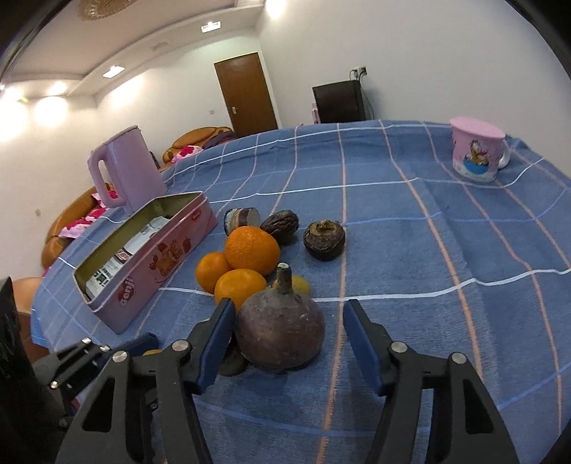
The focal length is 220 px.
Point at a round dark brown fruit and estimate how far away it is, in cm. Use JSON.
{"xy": [324, 237], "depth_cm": 18.0}
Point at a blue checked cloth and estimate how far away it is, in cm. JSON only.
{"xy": [459, 265], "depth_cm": 13.2}
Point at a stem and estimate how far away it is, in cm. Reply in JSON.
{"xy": [284, 287], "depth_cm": 10.9}
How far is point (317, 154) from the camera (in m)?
0.385
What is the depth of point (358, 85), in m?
1.182
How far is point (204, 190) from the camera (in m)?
0.413
